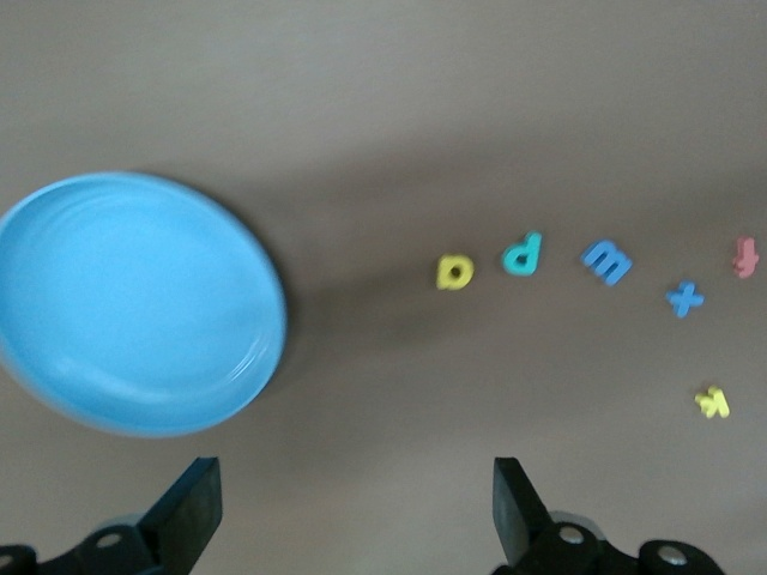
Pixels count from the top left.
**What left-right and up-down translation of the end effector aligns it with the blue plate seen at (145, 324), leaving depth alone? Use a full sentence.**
For the TCP to aim directly at the blue plate, the required in-plane correction is 167 mm to the left and 24 mm up.

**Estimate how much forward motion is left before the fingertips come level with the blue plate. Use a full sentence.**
Moving straight along its axis, the tool tip reaches the level of the blue plate after 176 mm.

